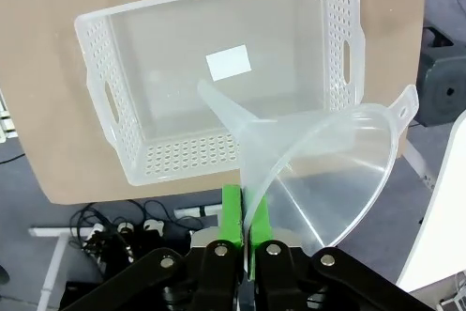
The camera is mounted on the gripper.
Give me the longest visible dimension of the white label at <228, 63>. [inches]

It's 1.9 in long.

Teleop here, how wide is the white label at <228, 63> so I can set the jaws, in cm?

The white label at <228, 63>: about 3.5 cm.

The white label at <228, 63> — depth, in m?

That's 0.417 m.

